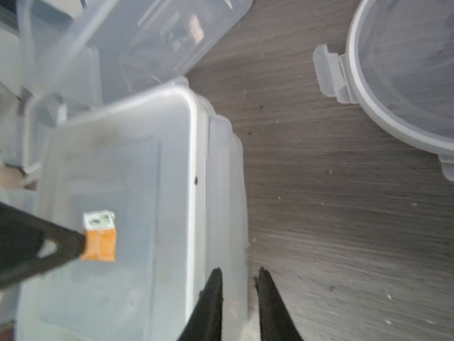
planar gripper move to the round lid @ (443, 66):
right 0.13m, up 0.09m
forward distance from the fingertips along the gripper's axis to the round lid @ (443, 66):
0.09m
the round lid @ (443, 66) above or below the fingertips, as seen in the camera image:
above
